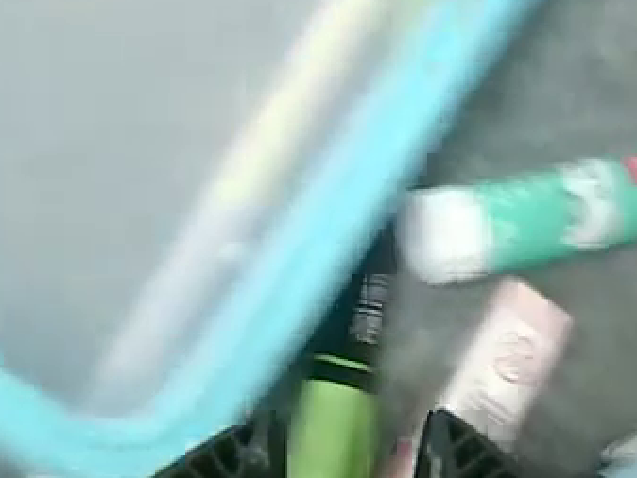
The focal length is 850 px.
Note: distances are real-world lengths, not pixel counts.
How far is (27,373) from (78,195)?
0.04 meters

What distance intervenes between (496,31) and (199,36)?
6.6 centimetres

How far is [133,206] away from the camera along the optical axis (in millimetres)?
178

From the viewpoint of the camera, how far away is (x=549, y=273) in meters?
0.19

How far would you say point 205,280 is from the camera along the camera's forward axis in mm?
177

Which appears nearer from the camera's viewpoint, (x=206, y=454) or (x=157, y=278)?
(x=206, y=454)

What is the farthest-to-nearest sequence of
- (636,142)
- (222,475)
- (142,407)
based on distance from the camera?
1. (636,142)
2. (142,407)
3. (222,475)

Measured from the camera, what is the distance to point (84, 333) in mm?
171

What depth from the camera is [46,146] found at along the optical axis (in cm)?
17.8

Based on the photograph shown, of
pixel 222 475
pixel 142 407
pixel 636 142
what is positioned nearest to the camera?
pixel 222 475

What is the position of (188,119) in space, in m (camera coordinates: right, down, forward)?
(-0.027, -0.025, 0.184)

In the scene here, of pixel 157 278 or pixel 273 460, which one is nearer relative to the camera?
pixel 273 460

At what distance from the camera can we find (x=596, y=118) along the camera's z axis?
0.20m

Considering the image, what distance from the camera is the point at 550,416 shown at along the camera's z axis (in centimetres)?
18.5

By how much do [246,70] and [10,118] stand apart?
0.05 m

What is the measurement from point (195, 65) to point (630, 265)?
108mm

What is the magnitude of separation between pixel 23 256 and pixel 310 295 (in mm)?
60

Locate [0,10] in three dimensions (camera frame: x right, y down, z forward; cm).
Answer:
(-6.5, -4.6, 18.2)

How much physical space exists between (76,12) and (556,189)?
107 mm

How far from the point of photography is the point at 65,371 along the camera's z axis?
0.17 m

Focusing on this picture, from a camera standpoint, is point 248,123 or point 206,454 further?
point 248,123

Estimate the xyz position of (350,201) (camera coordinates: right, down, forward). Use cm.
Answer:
(0.6, -0.7, 16.3)

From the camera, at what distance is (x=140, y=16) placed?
187 mm
